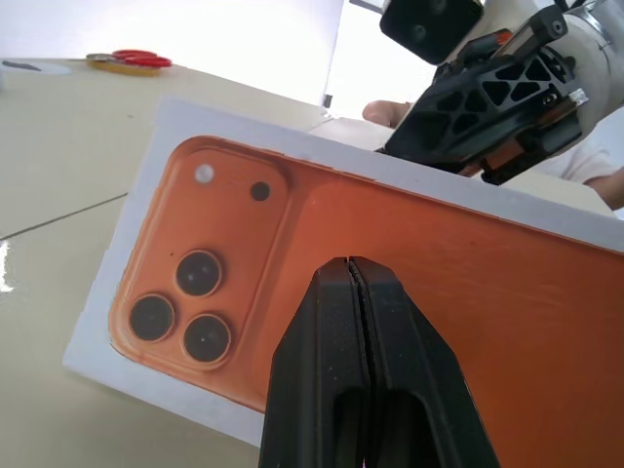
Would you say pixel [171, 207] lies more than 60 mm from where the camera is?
Yes.
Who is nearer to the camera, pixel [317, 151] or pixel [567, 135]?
Pixel [317, 151].
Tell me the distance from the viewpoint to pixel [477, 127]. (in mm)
137 mm.
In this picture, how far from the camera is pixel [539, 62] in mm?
143 mm.
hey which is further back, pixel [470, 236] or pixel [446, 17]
Pixel [446, 17].
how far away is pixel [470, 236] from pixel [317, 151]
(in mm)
52 mm.
